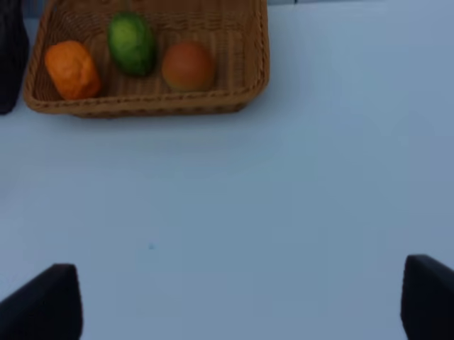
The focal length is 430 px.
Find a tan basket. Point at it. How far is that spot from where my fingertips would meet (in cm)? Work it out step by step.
Where the fingertips would meet: at (242, 283), depth ~ 12.0 cm
Tan basket: at (141, 106), depth ~ 49.3 cm
Forward = object depth - fingertip depth = 49.3 - 12.0 = 37.3 cm
Right of the fingertips ~ -10.2 cm
Down from the fingertips ~ -10.8 cm
Straight-line distance = sqrt(forward**2 + right**2 + down**2) = sqrt(37.3**2 + (-10.2)**2 + (-10.8)**2) = 40.1 cm
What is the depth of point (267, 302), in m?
0.44
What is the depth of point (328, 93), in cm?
55.3
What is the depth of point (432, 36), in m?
0.58
